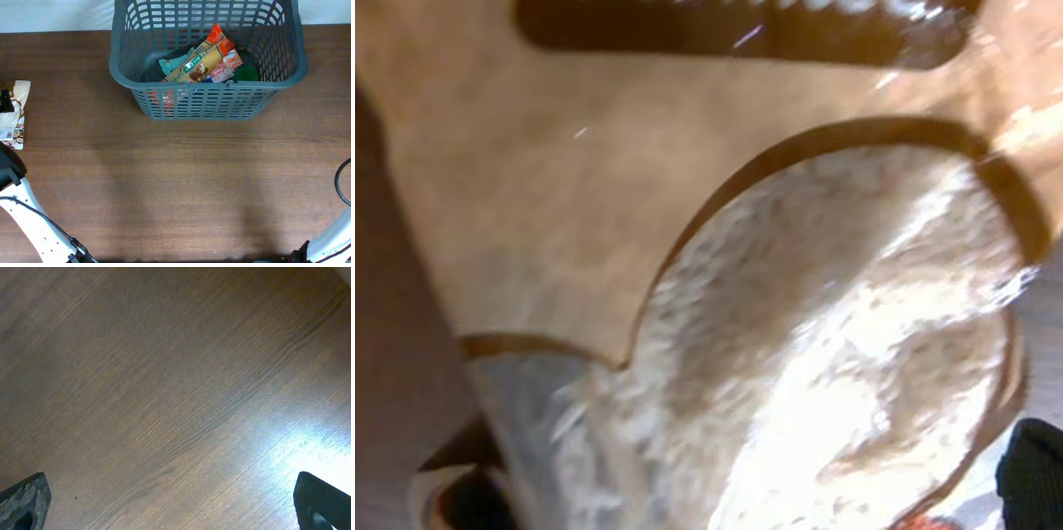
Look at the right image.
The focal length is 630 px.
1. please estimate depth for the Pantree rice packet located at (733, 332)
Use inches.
4.1 inches
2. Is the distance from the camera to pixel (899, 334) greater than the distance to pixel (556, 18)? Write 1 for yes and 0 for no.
1
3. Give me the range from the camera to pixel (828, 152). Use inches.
4.0 inches
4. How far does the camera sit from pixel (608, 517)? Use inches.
4.3 inches
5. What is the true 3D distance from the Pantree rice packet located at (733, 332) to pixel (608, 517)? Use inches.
1.5 inches
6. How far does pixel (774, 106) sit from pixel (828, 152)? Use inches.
0.5 inches
